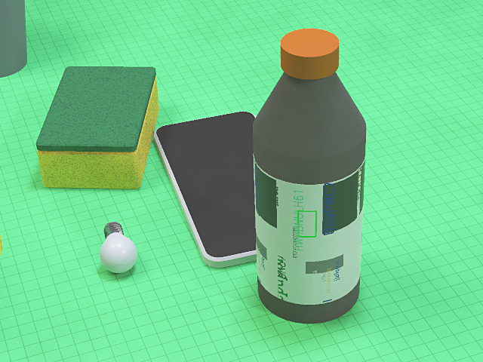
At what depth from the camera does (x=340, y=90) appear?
1.832ft

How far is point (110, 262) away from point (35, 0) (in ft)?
1.304

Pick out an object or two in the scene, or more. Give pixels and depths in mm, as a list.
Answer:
- bulb (117, 250): 650 mm
- bottle (309, 185): 564 mm

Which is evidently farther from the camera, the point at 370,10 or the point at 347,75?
the point at 370,10

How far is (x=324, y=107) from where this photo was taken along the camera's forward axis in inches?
21.72

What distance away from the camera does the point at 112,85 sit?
77.3 centimetres

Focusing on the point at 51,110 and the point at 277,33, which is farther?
the point at 277,33

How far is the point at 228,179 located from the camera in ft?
2.381

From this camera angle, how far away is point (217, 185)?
721 mm

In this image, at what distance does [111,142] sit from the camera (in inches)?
28.14

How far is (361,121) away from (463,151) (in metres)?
0.209

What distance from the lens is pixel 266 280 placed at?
0.621 m

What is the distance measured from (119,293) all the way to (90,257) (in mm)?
41

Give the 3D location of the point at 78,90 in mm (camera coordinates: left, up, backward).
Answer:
(116, 65, -770)

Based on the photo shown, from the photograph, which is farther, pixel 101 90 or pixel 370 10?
pixel 370 10

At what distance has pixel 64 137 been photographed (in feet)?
2.365

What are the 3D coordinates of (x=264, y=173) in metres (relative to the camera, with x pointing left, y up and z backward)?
(-0.012, 0.004, -0.576)

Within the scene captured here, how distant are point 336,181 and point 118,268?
160 mm
